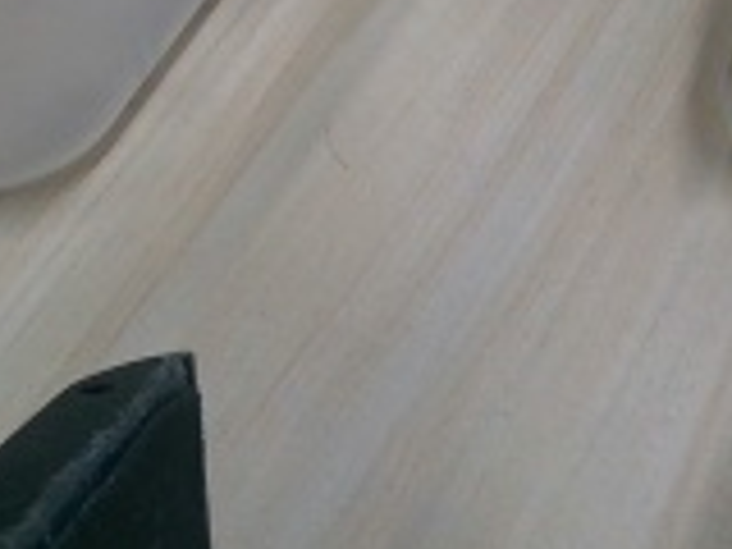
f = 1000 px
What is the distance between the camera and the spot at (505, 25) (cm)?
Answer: 18.1 cm.
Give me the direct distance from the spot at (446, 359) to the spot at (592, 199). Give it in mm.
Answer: 37 mm.
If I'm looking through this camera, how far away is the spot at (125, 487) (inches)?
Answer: 3.0 in.
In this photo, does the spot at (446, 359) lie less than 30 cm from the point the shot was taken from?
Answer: Yes.
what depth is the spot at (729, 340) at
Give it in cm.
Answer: 14.4 cm.
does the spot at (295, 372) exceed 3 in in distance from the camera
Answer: Yes.
